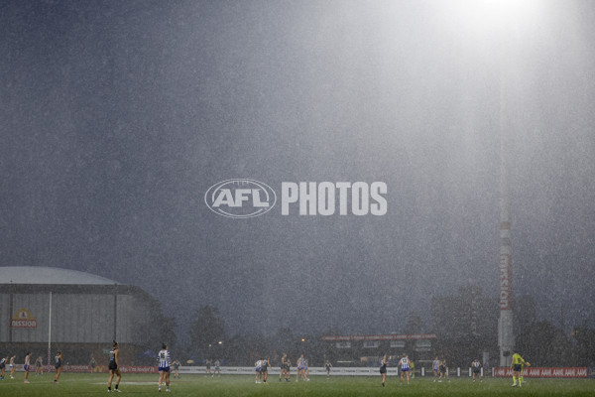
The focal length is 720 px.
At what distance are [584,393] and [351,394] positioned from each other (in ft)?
34.3

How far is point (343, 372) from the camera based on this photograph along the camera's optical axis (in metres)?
75.2

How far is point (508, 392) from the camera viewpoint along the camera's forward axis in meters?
34.1

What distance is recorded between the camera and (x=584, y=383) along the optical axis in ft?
160

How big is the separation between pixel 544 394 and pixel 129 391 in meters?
19.3

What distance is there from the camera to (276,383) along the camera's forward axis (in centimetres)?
4934

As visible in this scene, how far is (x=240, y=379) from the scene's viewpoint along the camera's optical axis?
60.2m

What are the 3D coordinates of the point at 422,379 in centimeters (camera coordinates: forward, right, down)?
(6297, 1092, 1575)

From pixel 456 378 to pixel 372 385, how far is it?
2344cm

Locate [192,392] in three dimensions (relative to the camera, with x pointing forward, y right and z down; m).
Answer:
(33.94, -4.91, 9.09)

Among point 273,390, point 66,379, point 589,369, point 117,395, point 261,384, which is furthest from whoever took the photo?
point 589,369

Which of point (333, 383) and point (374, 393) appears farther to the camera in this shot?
point (333, 383)

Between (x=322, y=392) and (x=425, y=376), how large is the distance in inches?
1718

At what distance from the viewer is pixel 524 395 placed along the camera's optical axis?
3041 centimetres

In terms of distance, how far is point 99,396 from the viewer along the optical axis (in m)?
29.6

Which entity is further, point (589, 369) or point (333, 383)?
point (589, 369)

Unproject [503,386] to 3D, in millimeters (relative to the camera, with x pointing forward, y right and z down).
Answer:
(43000, 12229, 11169)

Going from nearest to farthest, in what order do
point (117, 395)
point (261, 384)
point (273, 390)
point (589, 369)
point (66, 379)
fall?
point (117, 395), point (273, 390), point (261, 384), point (66, 379), point (589, 369)

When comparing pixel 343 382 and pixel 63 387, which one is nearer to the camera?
pixel 63 387

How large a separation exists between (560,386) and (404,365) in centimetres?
1020

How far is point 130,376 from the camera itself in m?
67.1

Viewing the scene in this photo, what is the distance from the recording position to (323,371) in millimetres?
77125

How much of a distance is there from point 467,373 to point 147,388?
5030cm
